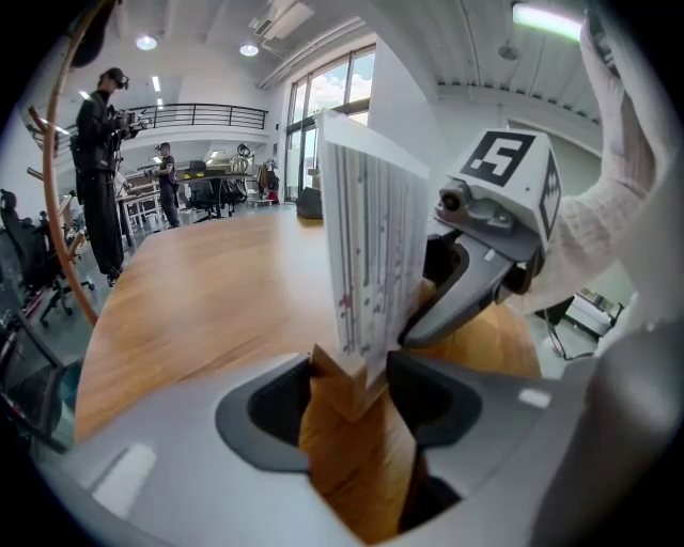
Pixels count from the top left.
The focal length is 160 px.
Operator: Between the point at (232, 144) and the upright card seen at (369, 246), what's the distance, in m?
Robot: 6.707 meters
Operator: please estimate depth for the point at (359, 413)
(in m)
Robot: 0.085 meters
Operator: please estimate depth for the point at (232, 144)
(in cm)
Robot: 379.5 centimeters
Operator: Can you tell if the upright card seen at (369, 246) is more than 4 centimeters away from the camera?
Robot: Yes
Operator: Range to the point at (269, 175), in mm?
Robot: 4146 millimeters
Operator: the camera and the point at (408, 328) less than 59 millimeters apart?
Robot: No
